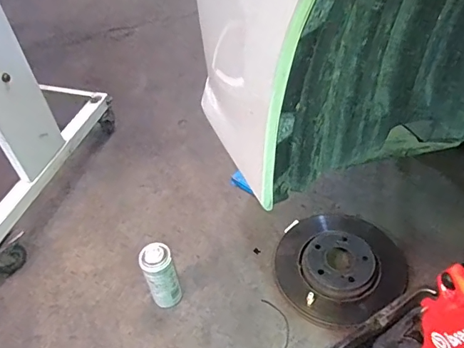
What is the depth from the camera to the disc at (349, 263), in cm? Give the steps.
Opposite edges: (274, 270), (409, 270)
True size across the view ~ 30.6 cm
Apparent size = 409 - 274 = 135 px
Focal length ~ 440 px
Depth = focal length * true size / apparent size = 440 * 30.6 / 135 = 99.7 cm
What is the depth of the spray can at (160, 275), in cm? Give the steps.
Opposite edges: (151, 242), (169, 307)
True size across the view ~ 14.2 cm
Apparent size = sqrt((169 - 151)**2 + (307 - 242)**2) = 67 px
Depth = focal length * true size / apparent size = 440 * 14.2 / 67 = 93.3 cm
